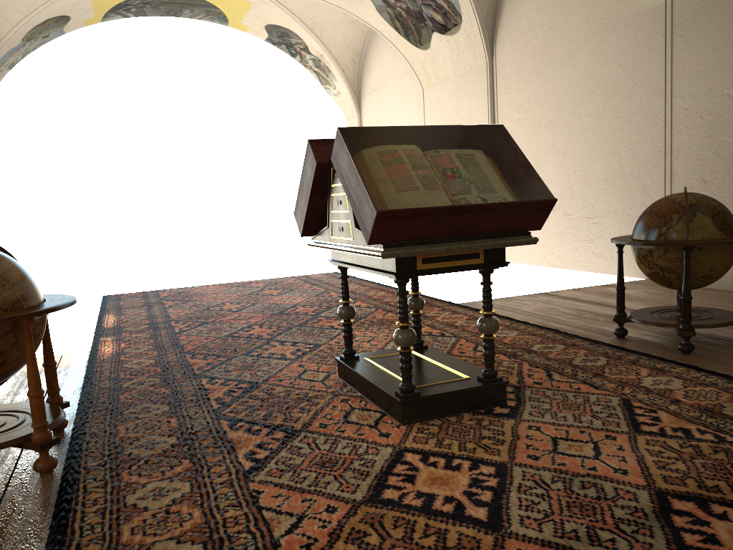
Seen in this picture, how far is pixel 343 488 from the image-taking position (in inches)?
129

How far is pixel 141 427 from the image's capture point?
14.5ft

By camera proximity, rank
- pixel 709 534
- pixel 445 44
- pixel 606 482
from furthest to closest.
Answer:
1. pixel 445 44
2. pixel 606 482
3. pixel 709 534

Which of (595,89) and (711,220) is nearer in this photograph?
(711,220)

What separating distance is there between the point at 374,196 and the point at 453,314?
174 inches

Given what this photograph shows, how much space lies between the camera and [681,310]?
6.00m

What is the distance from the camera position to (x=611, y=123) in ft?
33.9

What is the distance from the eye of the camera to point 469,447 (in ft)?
12.2

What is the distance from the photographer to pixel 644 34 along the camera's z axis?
951 cm

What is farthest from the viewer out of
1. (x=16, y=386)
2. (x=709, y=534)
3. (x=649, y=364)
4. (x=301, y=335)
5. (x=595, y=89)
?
(x=595, y=89)

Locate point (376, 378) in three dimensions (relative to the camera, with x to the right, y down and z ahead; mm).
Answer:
(76, 663, 4640)

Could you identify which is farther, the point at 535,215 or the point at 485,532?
the point at 535,215

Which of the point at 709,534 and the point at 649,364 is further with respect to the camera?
the point at 649,364

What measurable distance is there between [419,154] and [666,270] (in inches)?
116

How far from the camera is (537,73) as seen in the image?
12.0 meters

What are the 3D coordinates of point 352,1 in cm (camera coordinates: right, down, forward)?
(-34, -705, 1565)

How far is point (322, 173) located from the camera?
4.70 meters

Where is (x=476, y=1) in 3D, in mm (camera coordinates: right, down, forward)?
(2194, -5706, 12672)

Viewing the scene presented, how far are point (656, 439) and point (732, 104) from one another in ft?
20.8

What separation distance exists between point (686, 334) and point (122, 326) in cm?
673

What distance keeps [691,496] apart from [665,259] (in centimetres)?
315

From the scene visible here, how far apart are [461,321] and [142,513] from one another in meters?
4.84

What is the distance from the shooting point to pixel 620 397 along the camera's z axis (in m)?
4.43
